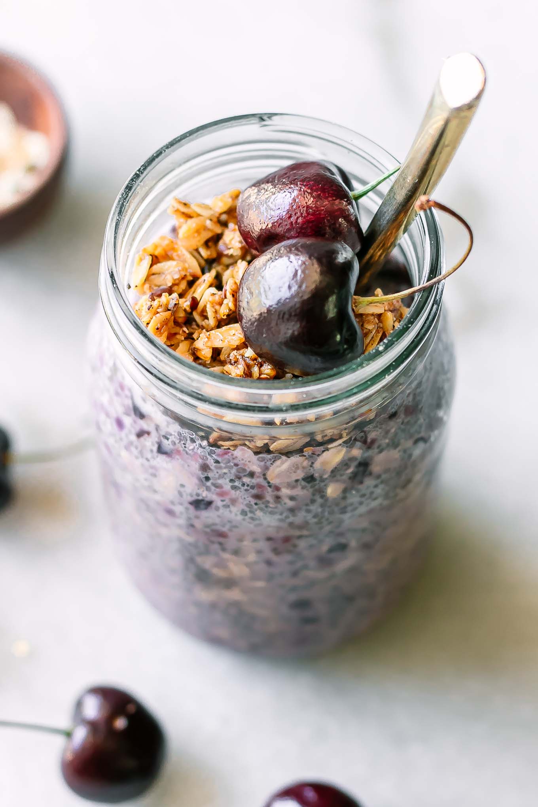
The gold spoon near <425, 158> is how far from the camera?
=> 0.262 metres.
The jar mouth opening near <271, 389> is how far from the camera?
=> 0.276 metres.
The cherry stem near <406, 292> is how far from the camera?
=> 0.279 metres.
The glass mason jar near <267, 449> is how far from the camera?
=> 0.297 metres.
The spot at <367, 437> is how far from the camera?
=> 0.304 metres.
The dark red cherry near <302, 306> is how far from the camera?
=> 0.273 metres.
